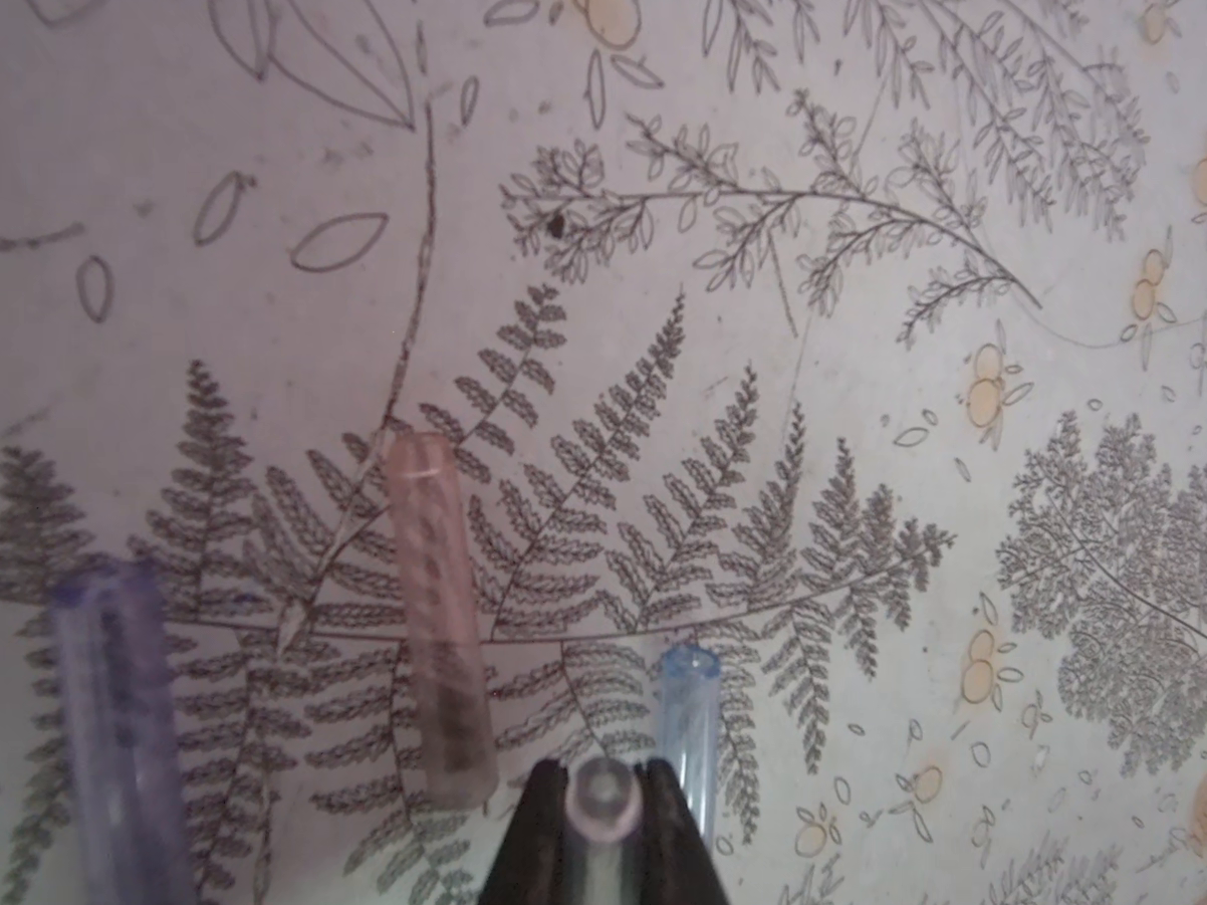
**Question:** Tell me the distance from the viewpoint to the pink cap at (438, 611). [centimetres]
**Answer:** ~9.3 cm

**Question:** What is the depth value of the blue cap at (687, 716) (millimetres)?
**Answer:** ~112 mm

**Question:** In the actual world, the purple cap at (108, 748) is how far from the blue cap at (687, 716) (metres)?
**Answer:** ~0.079 m

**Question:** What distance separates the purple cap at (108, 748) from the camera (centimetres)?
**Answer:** ~7.7 cm

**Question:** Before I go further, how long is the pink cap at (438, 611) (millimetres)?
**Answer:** ~53 mm

